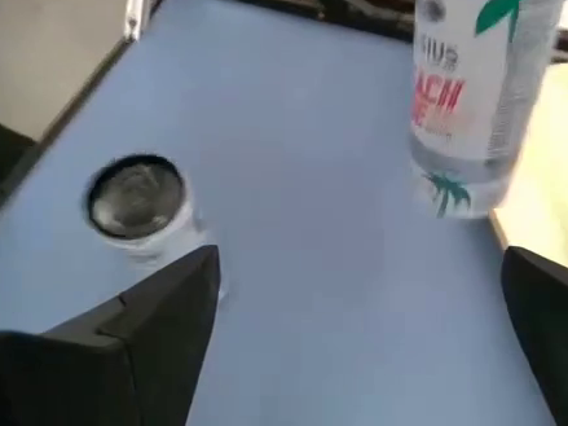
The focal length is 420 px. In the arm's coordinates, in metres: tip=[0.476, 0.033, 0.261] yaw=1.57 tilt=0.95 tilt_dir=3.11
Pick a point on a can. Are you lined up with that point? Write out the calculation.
Can: at (491, 0)
Going straight down, the gripper lands at: (325, 403)
Offset right in the image ~ 0.046 m
Offset up in the image ~ 0.096 m
Image right, in the arm's axes = (cos(yaw), sin(yaw)) = (cos(1.57), sin(1.57)) = (0.001, 1.000)
Image up, in the arm's axes = (-sin(yaw), cos(yaw)) = (-1.000, 0.001)
Move = offset right * image right + offset up * image up = 0.046 * (0.001, 1.000) + 0.096 * (-1.000, 0.001) = (-0.096, 0.046) m
Target = tip + move = (0.476, 0.033) + (-0.096, 0.046) = (0.380, 0.079) m
Distance to move = sqrt((-0.096)**2 + 0.046**2) = 0.106 m
Lined up (within 0.02 m)? 0.106 >= 0.02, so no
